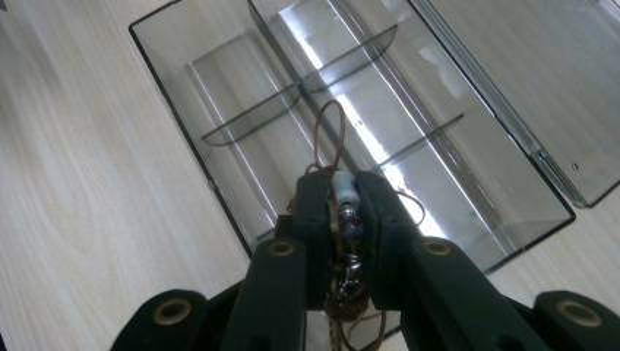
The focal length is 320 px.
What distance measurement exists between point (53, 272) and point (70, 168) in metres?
0.061

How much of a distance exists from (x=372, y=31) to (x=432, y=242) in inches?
6.30

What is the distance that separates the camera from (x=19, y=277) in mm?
183

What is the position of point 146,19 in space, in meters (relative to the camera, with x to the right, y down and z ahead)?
(-0.079, -0.076, 0.154)

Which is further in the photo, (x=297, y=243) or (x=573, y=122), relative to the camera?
(x=573, y=122)

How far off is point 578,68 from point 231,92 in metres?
0.203

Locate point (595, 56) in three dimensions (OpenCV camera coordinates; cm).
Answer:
(16.6, -6.9, 18.3)

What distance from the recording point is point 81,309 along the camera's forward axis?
0.178 meters

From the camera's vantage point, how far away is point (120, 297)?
0.177 metres

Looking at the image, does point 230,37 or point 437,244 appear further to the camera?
point 230,37

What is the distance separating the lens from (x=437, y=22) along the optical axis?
0.628 feet

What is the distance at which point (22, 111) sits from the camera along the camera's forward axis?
201 millimetres

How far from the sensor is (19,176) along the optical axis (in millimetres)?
194

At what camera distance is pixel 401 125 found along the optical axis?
0.183 meters

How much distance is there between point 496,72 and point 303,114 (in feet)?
0.380

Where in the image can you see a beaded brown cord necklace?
[345, 192]

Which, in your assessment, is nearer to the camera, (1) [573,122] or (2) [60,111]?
(1) [573,122]

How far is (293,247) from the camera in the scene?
7.1cm
